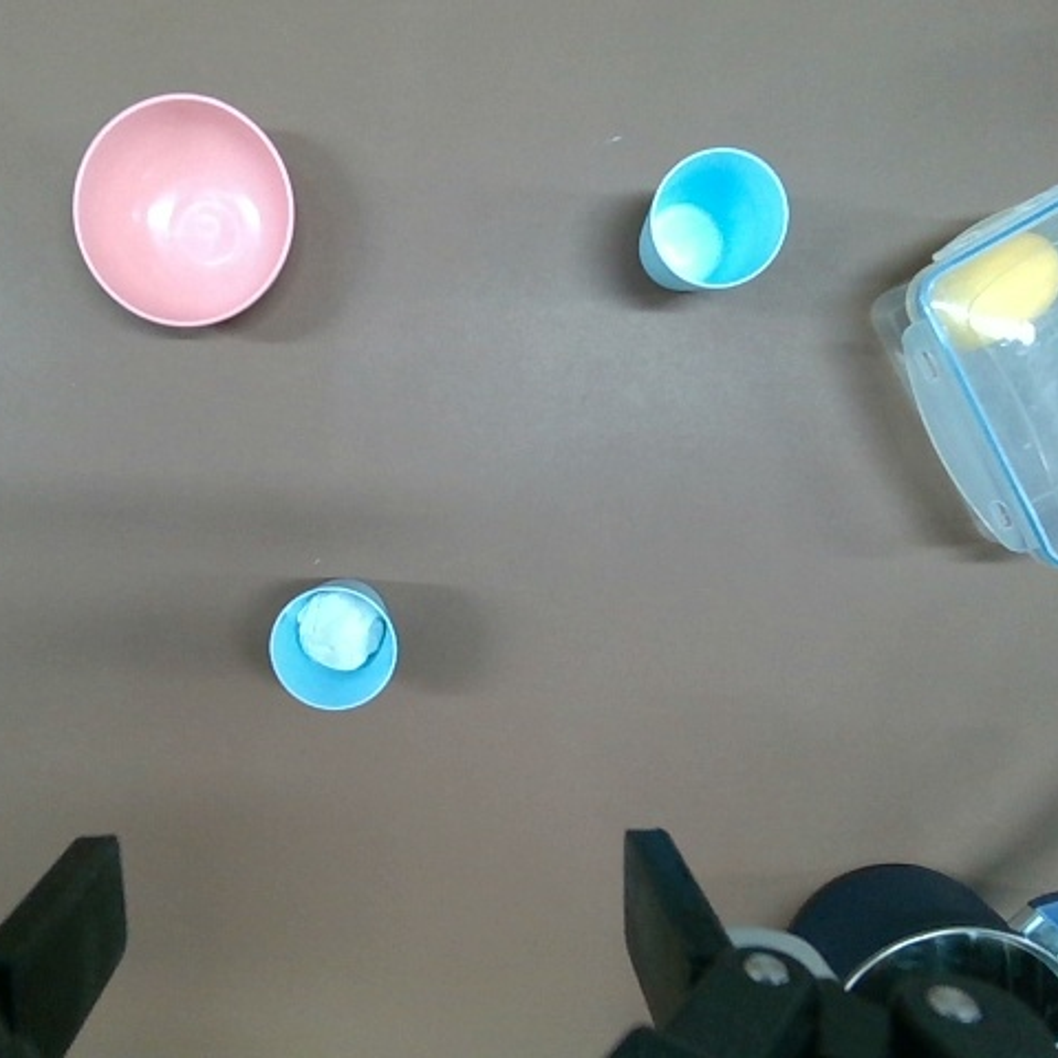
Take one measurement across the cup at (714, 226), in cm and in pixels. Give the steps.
True size ≈ 8.2 cm
Opposite edges: (714, 148), (714, 287)
Size in pixels = 287 − 148 = 139 px
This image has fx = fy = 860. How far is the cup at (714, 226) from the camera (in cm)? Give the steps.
Distance from the camera = focal length × true size / size in pixels = 860 × 8.2 / 139 = 50.7 cm
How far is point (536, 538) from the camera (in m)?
0.578
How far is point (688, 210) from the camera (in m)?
0.540
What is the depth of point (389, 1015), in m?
0.632
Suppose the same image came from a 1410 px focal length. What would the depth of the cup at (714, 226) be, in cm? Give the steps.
Distance from the camera = focal length × true size / size in pixels = 1410 × 8.2 / 139 = 83.2 cm
